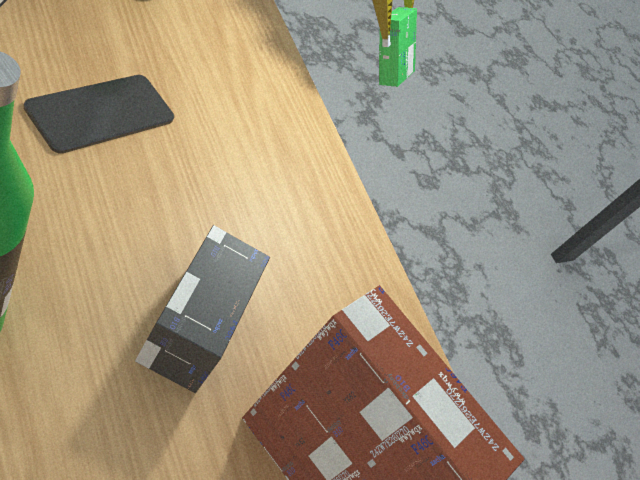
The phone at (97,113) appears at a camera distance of 84.3 cm.
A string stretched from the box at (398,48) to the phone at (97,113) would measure 40.3 cm.
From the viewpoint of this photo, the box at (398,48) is 100.5 cm away.
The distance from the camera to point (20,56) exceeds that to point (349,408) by 25.3 cm.
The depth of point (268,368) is 76.1 cm.
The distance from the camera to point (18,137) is 79.0 cm.
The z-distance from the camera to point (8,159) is 49.4 cm.
